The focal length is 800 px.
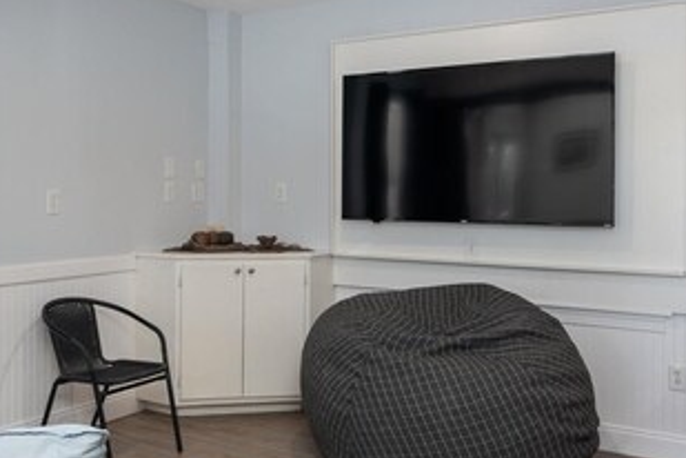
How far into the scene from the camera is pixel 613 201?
4.13 m

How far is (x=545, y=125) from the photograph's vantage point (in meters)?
4.23

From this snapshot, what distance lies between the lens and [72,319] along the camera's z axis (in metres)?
4.04

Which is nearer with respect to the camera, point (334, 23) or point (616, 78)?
point (616, 78)

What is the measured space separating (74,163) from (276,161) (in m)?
1.42

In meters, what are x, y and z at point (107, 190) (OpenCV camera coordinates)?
(-1.34, -0.22, 4.41)

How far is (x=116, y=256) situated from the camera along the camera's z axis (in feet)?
14.8

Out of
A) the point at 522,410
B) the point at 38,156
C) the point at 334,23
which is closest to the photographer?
the point at 522,410

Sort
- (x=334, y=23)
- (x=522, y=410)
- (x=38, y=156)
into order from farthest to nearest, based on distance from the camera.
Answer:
(x=334, y=23)
(x=38, y=156)
(x=522, y=410)

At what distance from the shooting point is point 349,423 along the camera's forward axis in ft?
11.4

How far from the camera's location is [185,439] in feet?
13.8

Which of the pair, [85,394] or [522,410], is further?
[85,394]

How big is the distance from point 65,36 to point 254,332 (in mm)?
1961

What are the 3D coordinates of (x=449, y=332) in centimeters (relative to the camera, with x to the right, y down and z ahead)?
(47, 46, 374)

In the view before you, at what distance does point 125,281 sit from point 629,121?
112 inches

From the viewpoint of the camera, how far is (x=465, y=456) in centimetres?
331

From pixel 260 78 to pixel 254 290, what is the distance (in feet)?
4.80

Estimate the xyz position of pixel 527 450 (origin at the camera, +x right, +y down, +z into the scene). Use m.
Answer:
(0.73, 0.88, 3.37)

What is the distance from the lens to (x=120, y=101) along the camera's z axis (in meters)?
4.47

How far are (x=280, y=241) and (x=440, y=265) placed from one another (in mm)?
1102

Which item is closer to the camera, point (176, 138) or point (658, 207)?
point (658, 207)

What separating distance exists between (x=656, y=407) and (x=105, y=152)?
313 centimetres

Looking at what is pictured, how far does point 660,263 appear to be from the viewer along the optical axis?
407 cm
